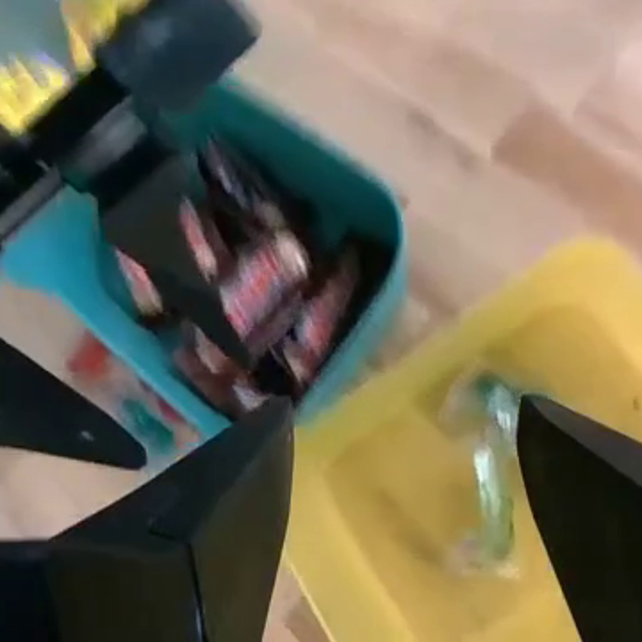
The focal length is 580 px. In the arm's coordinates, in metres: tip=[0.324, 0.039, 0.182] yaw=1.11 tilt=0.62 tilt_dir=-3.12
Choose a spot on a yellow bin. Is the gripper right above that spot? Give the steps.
Yellow bin: pixel (580, 332)
Spot straight below the gripper: (500, 425)
Gap right in the picture ≈ 0.040 m
Gap up in the picture ≈ 0.047 m
Picture right, in the arm's axes = (cos(yaw), sin(yaw)) = (cos(1.11), sin(1.11)) = (0.445, 0.896)
Picture up, in the arm's axes = (-sin(yaw), cos(yaw)) = (-0.896, 0.445)
Move = gap right * picture right + gap up * picture up = 0.040 * (0.445, 0.896) + 0.047 * (-0.896, 0.445) = (-0.024, 0.057) m
New position = tip + move = (0.324, 0.039) + (-0.024, 0.057) = (0.300, 0.096) m
Length of the move = sqrt((-0.024)^2 + 0.057^2) = 0.062 m
Lined up (within 0.02 m)? 0.062 >= 0.02, so no
